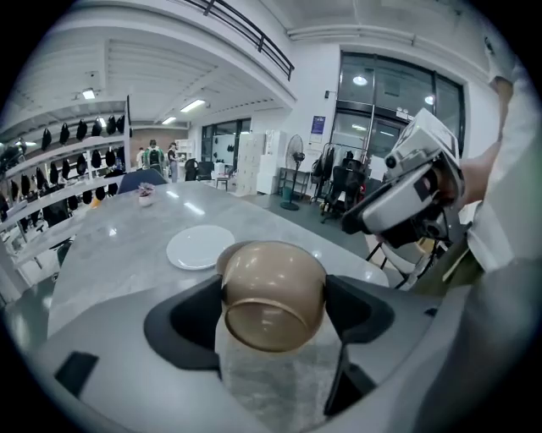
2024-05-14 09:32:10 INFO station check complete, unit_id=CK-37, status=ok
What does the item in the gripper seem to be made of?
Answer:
Glazed ceramic
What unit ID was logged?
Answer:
CK-37
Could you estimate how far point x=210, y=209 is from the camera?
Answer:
44.8 cm
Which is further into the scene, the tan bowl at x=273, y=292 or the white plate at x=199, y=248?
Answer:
the white plate
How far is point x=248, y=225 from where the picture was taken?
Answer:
38.1 cm
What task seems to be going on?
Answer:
Moving tableware with a gripper
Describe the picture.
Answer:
A gripper holds a shiny tan bowl-like piece over a grey table with a white plate, in a large room with shelves, a standing fan and people in the background.
